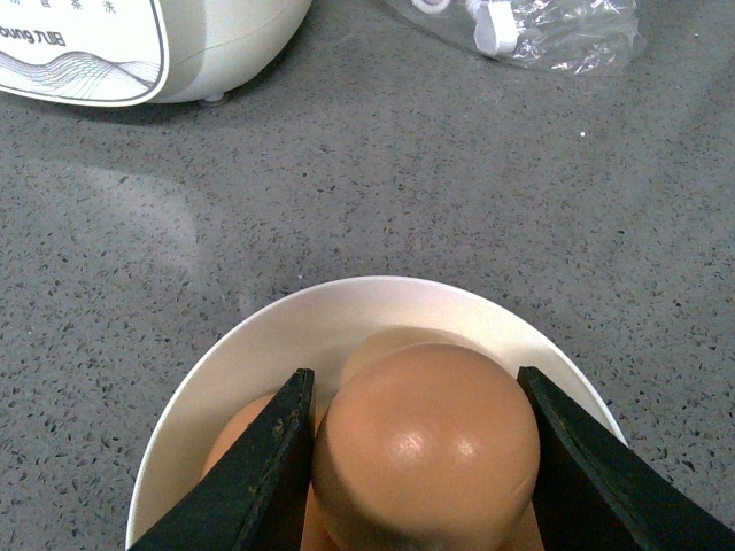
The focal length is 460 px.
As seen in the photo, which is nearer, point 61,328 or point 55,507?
point 55,507

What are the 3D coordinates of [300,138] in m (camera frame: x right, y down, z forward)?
(-0.039, -0.081, 0.259)

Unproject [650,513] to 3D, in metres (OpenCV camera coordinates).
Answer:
(0.038, 0.031, 0.061)

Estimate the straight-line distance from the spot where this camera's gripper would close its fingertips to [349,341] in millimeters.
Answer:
44

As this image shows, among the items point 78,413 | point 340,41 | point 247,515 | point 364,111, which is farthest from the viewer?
point 340,41

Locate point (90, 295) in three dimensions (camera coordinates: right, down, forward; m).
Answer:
(-0.118, 0.006, 0.193)

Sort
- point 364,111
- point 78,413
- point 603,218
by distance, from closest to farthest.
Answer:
1. point 78,413
2. point 603,218
3. point 364,111

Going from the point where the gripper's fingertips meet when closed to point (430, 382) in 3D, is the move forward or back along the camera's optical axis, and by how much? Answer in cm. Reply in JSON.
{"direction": "back", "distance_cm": 2.1}

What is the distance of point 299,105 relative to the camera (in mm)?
279

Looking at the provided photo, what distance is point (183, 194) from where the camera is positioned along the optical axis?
0.755 ft

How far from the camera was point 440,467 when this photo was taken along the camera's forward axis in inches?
2.82

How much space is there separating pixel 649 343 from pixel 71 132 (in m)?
0.32

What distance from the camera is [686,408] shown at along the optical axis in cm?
16.5

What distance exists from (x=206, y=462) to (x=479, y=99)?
258mm

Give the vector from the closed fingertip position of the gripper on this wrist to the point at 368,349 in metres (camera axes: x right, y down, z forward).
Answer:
(-0.008, -0.002, 0.035)

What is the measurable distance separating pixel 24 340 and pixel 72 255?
0.145ft

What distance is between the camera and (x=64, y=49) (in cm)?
21.6

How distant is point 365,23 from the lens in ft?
1.14

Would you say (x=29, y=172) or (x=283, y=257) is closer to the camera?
(x=283, y=257)

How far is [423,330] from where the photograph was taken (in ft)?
0.45

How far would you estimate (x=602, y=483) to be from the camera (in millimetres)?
67

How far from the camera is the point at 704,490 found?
0.15 metres

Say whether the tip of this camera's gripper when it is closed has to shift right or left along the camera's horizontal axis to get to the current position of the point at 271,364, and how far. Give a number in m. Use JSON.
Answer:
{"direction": "left", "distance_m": 0.036}

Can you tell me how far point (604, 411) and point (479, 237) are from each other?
115 mm

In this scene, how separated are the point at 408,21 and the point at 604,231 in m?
0.23

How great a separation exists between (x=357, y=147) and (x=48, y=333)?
0.17m
